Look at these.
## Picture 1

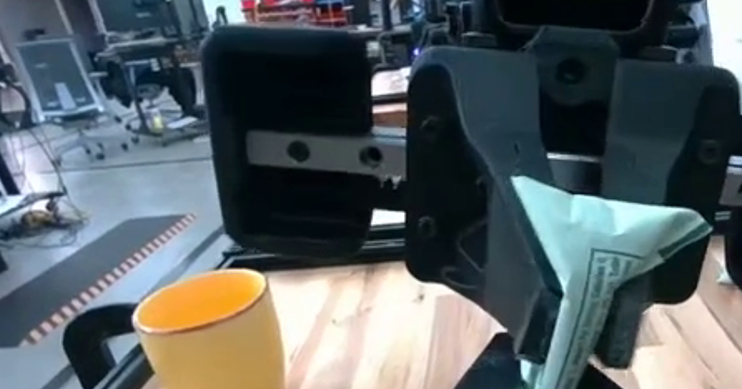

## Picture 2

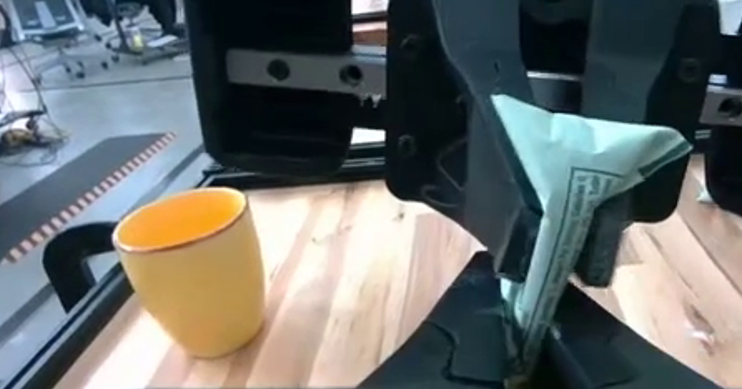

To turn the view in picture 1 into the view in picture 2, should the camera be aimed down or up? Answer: down
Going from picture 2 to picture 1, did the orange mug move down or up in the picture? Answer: down
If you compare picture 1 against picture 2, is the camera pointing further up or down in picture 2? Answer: down
